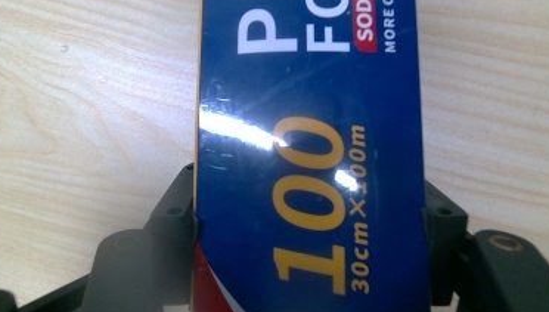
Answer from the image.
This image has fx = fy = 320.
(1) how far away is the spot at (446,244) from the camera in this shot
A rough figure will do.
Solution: Looks like 7 cm.
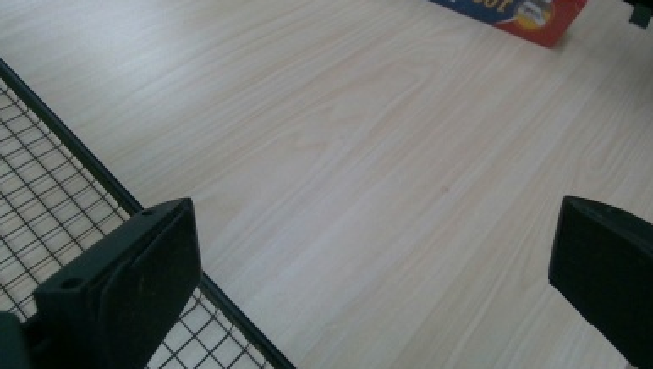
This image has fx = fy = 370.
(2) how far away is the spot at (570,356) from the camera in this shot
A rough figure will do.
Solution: Looks like 21 cm.
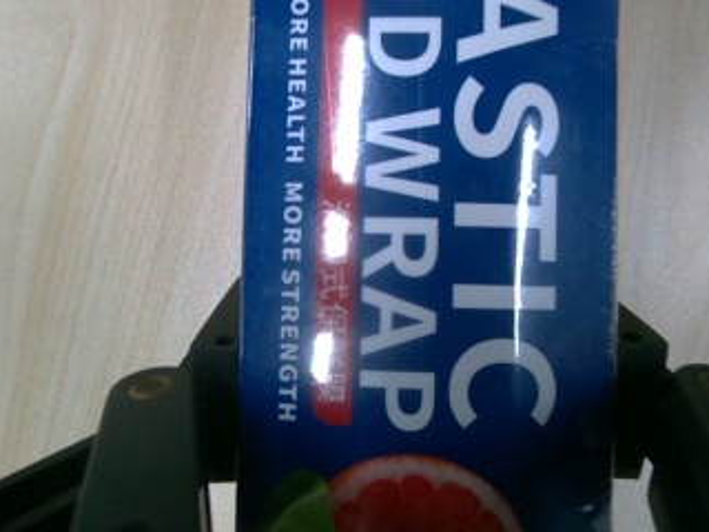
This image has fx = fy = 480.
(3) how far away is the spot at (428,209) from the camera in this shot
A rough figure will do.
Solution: Looks like 6 cm.
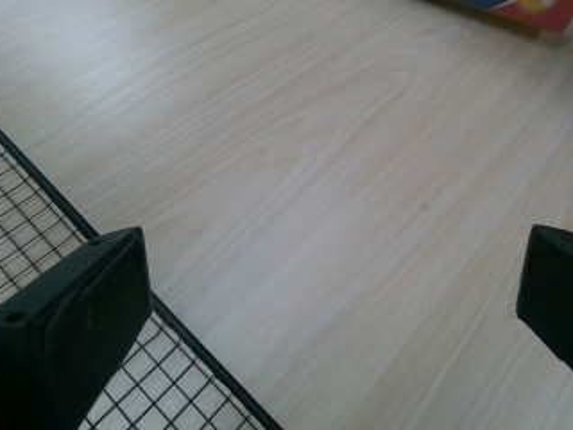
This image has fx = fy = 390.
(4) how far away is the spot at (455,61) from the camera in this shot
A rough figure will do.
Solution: Looks like 33 cm.
